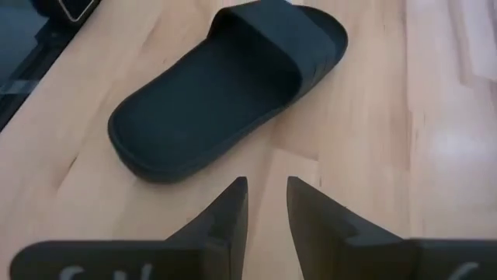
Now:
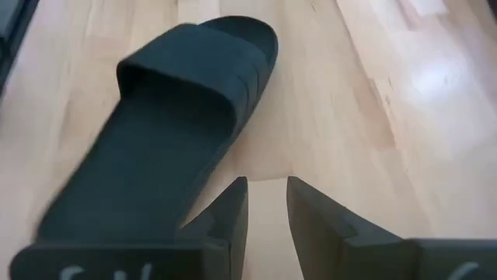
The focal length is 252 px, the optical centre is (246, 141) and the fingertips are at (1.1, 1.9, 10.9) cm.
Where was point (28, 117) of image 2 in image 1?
[121, 21]
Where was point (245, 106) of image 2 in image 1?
[307, 84]
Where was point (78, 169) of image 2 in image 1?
[148, 86]
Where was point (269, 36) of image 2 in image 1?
[341, 37]
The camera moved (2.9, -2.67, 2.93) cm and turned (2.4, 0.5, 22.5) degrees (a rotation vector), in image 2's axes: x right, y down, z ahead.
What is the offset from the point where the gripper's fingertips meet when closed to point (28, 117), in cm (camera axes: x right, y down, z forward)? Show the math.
Same point in image 1: (121, 21)
Lens distortion: small
Without the rotation = (121, 21) rotated by (-2.4, -0.5, -22.5) degrees = (86, 89)
Disparity in x = 86 − 28 = 58 px
Pixels from centre = 86 − 246 = -160 px
Depth = (focal length × move right − pixels from centre × move ahead) / disparity = (252 × 2.9 − (-160) × 2.93) / 58 = (730.8 − (-468.8)) / 58 = 1199.6 / 58 = 20.7 cm
Right of the camera ≈ -18.1 cm
Down from the camera ≈ -2.0 cm
From the fingertips = (right, down, depth) − fingertips = (-18.1, -2.0, 20.7) − (1.1, 1.9, 10.9) = (-19.2, -3.9, 9.8) cm
Would the fingertips close on that exact spot? no
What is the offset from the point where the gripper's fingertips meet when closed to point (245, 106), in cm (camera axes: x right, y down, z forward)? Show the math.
Same point in image 1: (307, 84)
Lens distortion: small
Without the rotation = (307, 84) rotated by (-2.4, -0.5, -22.5) degrees = (280, 77)
Disparity in x = 280 − 245 = 35 px
Pixels from centre = 280 − 246 = 34 px
Depth = (focal length × move right − pixels from centre × move ahead) / disparity = (252 × 2.9 − 34 × 2.93) / 35 = (730.8 − 99.62) / 35 = 631.18 / 35 = 18.0 cm
Right of the camera = (x − centre x) × depth / focal length = (245 − 246) × 18.0 / 252 = -0.1 cm
Down from the camera = (y − centre y) × depth / focal length = (106 − 141) × 18.0 / 252 = -2.5 cm
From the fingertips = (right, down, depth) − fingertips = (-0.1, -2.5, 18.0) − (1.1, 1.9, 10.9) = (-1.2, -4.4, 7.1) cm
Would the fingertips close on that exact spot? no
